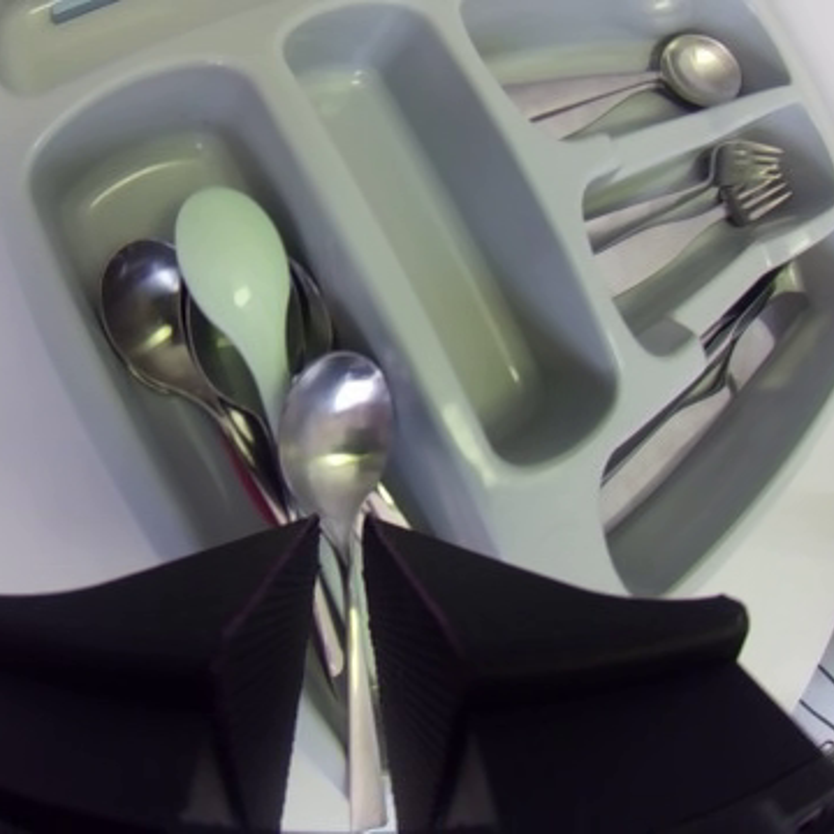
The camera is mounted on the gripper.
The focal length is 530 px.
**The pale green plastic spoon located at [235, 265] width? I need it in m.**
0.020 meters

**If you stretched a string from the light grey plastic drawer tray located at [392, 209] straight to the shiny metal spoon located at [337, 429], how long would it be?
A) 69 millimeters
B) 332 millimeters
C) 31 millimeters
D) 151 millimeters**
A

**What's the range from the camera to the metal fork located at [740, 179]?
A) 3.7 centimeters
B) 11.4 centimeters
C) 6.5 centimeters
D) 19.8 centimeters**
D

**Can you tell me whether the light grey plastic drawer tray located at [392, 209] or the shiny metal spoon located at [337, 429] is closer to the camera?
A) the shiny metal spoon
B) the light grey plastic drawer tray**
A

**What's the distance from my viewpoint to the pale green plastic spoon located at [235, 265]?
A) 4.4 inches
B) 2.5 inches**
A

